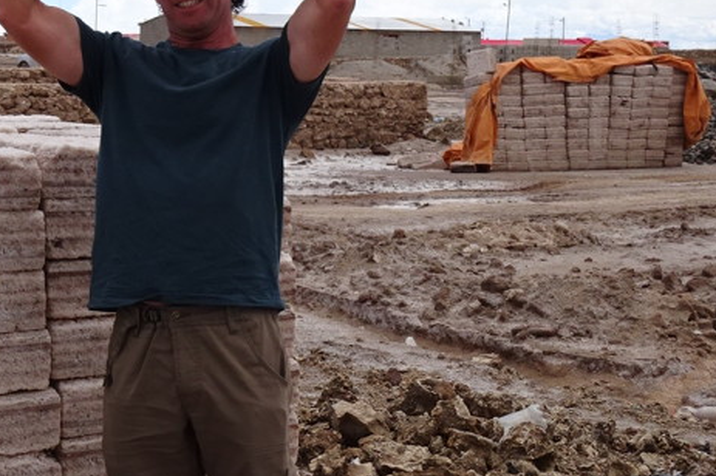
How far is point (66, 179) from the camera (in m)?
3.574
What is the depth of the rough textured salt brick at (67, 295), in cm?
358.6
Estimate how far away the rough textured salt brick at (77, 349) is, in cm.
361.7
